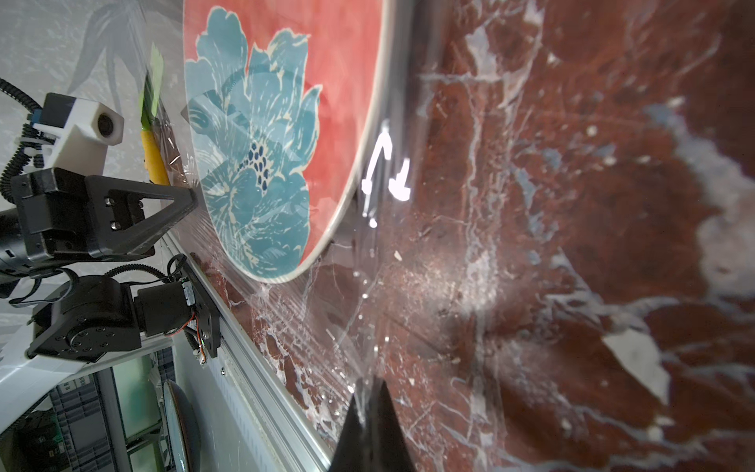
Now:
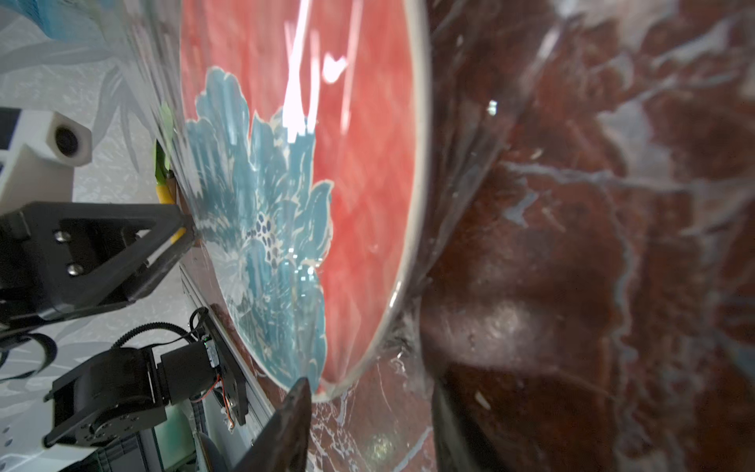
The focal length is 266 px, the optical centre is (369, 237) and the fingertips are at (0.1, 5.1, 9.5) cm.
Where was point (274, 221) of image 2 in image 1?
[266, 144]
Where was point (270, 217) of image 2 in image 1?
[262, 142]
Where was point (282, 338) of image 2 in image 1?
[270, 245]
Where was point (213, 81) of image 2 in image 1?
[214, 21]
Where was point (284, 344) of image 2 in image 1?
[271, 248]
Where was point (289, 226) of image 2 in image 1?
[280, 143]
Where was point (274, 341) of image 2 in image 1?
[261, 251]
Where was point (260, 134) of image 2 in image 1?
[258, 63]
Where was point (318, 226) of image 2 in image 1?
[307, 132]
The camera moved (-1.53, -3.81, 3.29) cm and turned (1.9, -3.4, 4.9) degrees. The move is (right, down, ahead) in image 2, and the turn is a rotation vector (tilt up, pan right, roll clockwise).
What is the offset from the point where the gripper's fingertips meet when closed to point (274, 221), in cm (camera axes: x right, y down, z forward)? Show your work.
Match in image 1: (266, 144)
Lens distortion: small, but non-square pixels can throw off triangulation
Estimated depth ≈ 14.2 cm
Right of the camera = (x - centre x) · depth / focal length = (274 - 369) · 14.2 / 266 = -5.1 cm
Down from the camera = (y - centre y) · depth / focal length = (221 - 237) · 14.2 / 266 = -0.9 cm
Offset = (right, down, depth) - fingertips = (-5.1, -0.9, 14.2) - (0.1, 5.1, 9.5) = (-5.2, -6.0, 4.7) cm
Would closing now pinch that exact spot? no
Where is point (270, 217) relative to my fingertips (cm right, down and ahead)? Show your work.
Match in image 1: (262, 142)
Lens distortion: small, but non-square pixels can throw off triangulation
Estimated depth ≈ 14.5 cm
Right of the camera = (x - centre x) · depth / focal length = (270 - 369) · 14.5 / 266 = -5.4 cm
Down from the camera = (y - centre y) · depth / focal length = (217 - 237) · 14.5 / 266 = -1.1 cm
Offset = (right, down, depth) - fingertips = (-5.4, -1.1, 14.5) - (0.1, 5.1, 9.5) = (-5.5, -6.2, 5.0) cm
Would closing now pinch that exact spot? no
